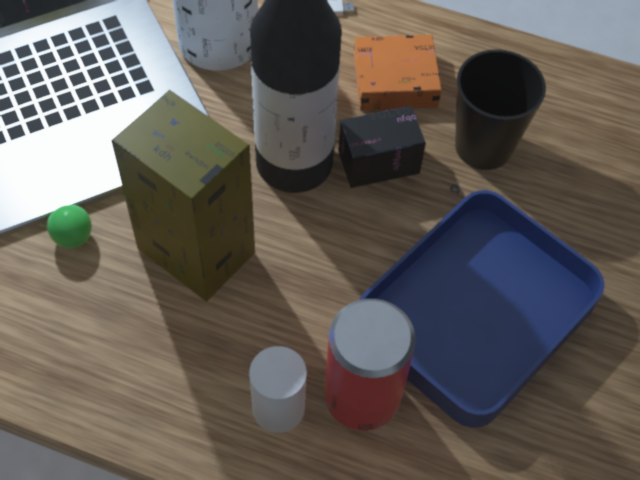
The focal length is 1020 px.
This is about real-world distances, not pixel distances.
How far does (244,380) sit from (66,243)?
0.20 metres

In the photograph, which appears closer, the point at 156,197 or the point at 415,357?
the point at 156,197

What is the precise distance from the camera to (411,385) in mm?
888

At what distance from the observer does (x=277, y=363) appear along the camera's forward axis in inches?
32.02

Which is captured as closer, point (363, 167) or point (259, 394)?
point (259, 394)

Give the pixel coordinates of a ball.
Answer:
(69, 226)

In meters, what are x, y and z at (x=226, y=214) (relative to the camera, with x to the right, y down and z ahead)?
(-0.077, -0.021, 0.846)

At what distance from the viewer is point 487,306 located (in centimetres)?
92.6

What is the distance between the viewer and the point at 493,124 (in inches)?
36.47

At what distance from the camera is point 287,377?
0.81m

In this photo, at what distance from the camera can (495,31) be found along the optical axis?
1099 millimetres

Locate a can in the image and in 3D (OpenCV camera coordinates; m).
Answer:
(367, 363), at (0.035, 0.092, 0.765)

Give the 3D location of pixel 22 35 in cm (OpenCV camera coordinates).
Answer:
(-30.8, -21.2, 106.1)

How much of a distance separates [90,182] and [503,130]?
389 millimetres

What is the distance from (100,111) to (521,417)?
1.636 ft

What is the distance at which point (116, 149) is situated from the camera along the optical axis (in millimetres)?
808

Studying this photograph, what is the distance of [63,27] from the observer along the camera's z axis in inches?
42.07

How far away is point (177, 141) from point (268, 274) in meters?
0.19
